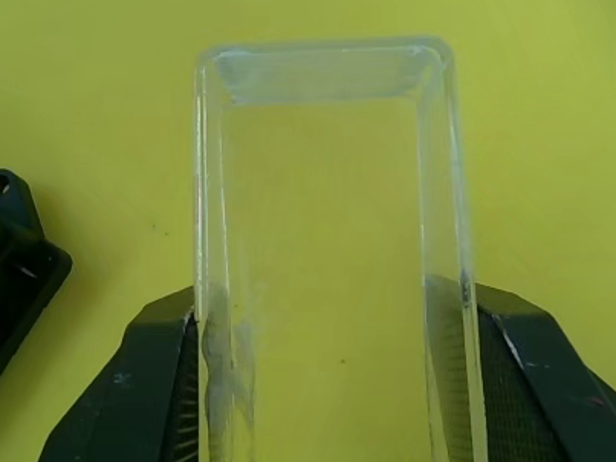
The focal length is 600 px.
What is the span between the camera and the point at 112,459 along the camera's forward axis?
60mm

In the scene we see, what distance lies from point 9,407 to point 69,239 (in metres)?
0.040

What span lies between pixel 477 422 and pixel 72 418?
2.03 inches

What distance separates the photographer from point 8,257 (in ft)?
0.404

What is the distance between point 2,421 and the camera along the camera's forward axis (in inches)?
5.10

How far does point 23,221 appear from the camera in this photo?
0.126m

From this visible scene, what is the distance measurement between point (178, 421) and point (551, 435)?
40mm

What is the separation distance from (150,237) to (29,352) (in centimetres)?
3.9

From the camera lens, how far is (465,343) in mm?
86

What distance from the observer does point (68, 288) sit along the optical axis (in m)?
0.134

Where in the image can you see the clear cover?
(329, 325)

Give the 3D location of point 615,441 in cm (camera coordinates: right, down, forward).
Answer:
(3.2, 2.2, 6.3)

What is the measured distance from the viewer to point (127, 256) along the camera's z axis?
0.132 m

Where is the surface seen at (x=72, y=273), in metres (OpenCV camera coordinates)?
(-0.054, 0.010, 0.134)

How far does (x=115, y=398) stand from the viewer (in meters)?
0.066
